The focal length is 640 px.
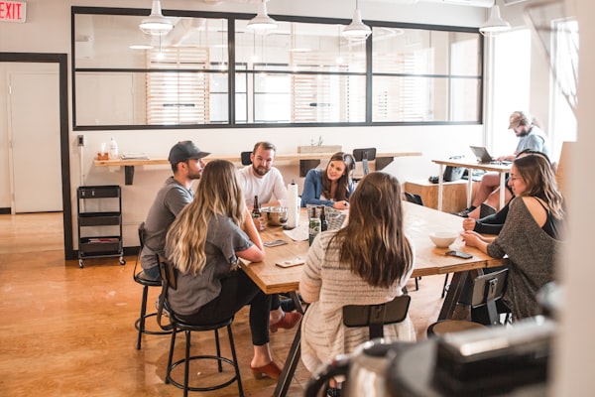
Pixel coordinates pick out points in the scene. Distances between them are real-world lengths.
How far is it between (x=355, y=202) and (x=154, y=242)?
1.53m

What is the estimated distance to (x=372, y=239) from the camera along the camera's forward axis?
2432mm

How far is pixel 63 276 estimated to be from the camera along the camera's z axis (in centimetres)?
576

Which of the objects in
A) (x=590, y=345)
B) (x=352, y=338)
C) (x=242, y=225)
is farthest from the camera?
(x=242, y=225)

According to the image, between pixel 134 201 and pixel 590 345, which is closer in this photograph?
pixel 590 345

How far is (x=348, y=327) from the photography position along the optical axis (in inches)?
98.5

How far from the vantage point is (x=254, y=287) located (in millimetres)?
3225

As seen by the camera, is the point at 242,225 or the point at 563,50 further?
the point at 242,225

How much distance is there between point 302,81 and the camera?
287 inches

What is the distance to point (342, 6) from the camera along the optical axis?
7344mm

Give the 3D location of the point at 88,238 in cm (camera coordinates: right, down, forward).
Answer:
(-206, 40, 630)

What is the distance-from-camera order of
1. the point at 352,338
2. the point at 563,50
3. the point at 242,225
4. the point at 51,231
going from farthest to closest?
the point at 51,231 → the point at 242,225 → the point at 352,338 → the point at 563,50

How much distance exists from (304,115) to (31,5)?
305 centimetres

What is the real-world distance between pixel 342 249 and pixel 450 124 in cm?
600

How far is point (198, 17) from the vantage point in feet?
22.1

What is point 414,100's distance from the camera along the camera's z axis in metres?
7.86

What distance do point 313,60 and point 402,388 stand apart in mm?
7040

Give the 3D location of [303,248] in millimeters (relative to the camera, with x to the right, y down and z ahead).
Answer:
(34, 267, 3406)

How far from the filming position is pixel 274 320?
4.09 metres

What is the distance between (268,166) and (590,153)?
4347 mm

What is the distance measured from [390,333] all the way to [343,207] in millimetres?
1893

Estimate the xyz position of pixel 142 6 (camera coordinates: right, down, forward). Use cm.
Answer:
(-159, -196, 654)

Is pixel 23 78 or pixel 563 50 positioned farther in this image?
pixel 23 78
